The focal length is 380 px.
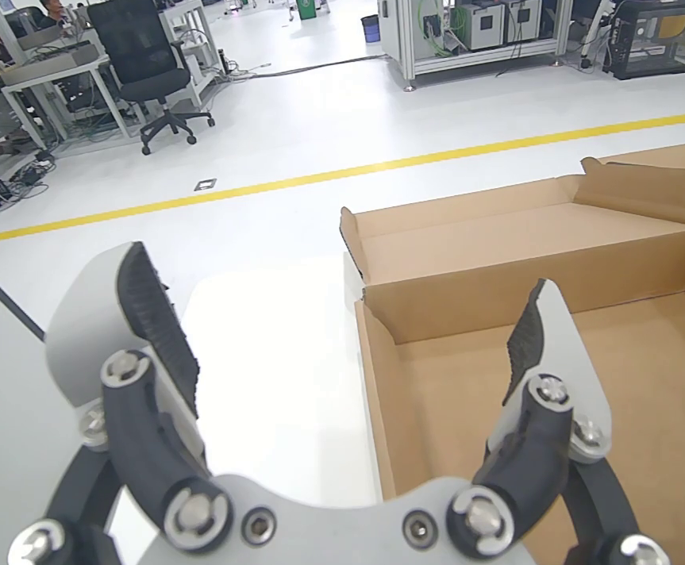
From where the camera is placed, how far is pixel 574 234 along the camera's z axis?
1.205 ft

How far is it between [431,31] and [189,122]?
219.1 centimetres

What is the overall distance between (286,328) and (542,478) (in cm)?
36.5

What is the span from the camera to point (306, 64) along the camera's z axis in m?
3.84

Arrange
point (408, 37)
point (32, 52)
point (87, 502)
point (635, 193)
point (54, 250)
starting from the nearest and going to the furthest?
1. point (87, 502)
2. point (635, 193)
3. point (54, 250)
4. point (408, 37)
5. point (32, 52)

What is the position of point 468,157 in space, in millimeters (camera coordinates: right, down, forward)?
(698, -690, 2063)

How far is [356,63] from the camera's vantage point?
3658 millimetres

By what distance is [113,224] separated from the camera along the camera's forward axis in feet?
7.28

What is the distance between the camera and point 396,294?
1.144 feet

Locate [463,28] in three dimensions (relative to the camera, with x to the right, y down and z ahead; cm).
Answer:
(93.9, -195.5, 278.8)

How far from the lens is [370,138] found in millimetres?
2445

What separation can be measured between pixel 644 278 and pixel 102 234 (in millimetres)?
2492

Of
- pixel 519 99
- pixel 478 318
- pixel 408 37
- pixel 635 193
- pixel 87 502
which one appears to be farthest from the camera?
pixel 408 37

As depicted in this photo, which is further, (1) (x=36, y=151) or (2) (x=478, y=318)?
(1) (x=36, y=151)

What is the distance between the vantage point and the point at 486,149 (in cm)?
209.1

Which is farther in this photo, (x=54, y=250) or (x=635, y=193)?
(x=54, y=250)

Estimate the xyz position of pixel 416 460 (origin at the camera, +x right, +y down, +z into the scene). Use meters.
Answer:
(0.050, 0.121, 0.263)

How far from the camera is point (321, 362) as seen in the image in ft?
1.25

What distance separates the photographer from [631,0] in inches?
92.04

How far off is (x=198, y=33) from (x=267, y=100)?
4.379 ft

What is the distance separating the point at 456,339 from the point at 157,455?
326 millimetres

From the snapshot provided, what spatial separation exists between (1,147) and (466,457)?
4.98 metres

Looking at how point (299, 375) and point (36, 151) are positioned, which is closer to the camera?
point (299, 375)
